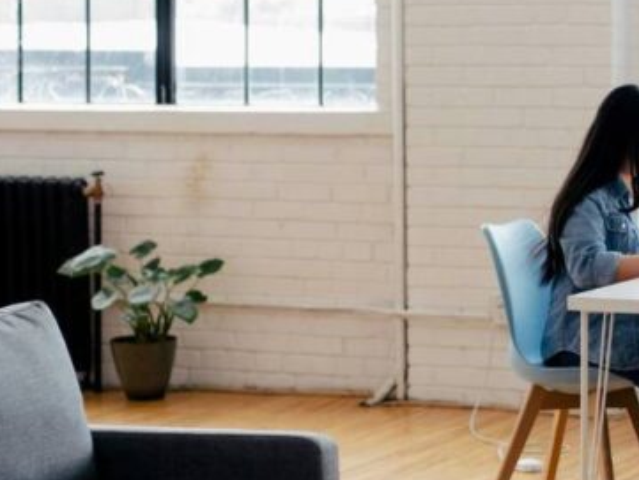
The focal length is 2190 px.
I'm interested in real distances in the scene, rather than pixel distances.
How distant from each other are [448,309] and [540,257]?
2.01m

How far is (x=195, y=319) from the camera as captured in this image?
28.6ft

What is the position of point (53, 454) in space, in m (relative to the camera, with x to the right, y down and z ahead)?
(-0.55, 0.44, 4.60)

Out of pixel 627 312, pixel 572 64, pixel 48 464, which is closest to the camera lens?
pixel 48 464

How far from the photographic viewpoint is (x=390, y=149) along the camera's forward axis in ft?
27.6

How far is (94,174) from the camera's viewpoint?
352 inches

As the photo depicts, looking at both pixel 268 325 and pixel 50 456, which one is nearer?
pixel 50 456

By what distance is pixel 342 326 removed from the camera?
865cm

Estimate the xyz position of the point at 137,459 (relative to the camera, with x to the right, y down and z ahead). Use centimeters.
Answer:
(-38, 46, 468)

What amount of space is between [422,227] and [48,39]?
6.56ft

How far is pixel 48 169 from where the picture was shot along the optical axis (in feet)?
30.0

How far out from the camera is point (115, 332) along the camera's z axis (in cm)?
901

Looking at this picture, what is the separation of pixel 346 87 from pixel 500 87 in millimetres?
866

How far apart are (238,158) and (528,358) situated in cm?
285

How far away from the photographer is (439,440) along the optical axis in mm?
7695

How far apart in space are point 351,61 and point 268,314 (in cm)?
106

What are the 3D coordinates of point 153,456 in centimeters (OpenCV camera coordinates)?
(-35, 45, 466)

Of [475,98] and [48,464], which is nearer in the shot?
[48,464]

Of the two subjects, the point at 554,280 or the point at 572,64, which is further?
the point at 572,64

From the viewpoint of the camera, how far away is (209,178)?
347 inches

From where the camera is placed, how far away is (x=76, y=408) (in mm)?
4744

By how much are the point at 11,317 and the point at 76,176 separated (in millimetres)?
4379

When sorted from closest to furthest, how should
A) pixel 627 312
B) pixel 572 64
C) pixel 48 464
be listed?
1. pixel 48 464
2. pixel 627 312
3. pixel 572 64
